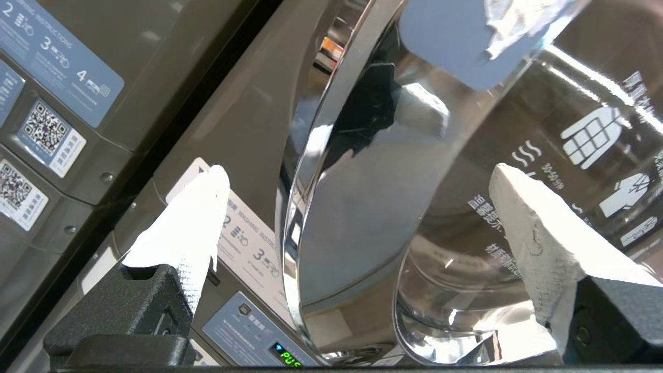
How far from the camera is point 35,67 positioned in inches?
19.61

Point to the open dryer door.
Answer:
(362, 171)

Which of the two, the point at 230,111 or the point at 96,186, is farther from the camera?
the point at 96,186

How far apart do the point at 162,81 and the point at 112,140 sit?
12.9 centimetres

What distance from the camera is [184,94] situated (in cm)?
52.0

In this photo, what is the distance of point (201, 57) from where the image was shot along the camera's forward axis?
491mm

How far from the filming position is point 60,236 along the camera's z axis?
60.1cm

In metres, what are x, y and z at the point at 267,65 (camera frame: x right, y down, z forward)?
(-0.086, -0.161, 0.442)

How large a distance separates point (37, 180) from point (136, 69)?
27.1cm

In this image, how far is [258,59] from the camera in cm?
44.4

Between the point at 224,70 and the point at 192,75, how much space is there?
5.0 cm

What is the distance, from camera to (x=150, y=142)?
54.9 cm

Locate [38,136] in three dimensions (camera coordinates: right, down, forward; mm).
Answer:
(-463, -82, 532)

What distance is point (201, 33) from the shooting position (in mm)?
468

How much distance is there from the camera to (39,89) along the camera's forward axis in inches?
19.97

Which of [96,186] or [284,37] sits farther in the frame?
[96,186]

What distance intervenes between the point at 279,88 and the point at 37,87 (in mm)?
379
